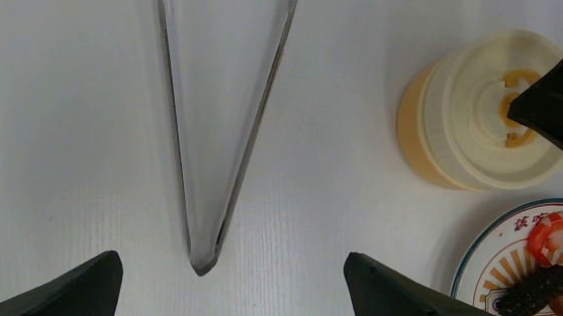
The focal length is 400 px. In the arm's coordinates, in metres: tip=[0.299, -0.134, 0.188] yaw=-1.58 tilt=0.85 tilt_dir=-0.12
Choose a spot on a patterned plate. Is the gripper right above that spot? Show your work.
Patterned plate: pixel (496, 260)
Where the gripper would land: (209, 232)
Gap right in the image: about 0.260 m
Gap up in the image: about -0.024 m
Image right, in the arm's axes = (cos(yaw), sin(yaw)) = (cos(-1.58), sin(-1.58)) = (-0.009, -1.000)
Image up, in the arm's axes = (-sin(yaw), cos(yaw)) = (1.000, -0.009)
Move = gap right * image right + gap up * image up = 0.260 * (-0.009, -1.000) + (-0.024) * (1.000, -0.009) = (-0.026, -0.260) m
Goal = tip + move = (0.299, -0.134) + (-0.026, -0.260) = (0.273, -0.394) m
Distance to move = sqrt((-0.026)^2 + (-0.260)^2) = 0.261 m
Lined up (within 0.02 m)? 0.261 >= 0.02, so no
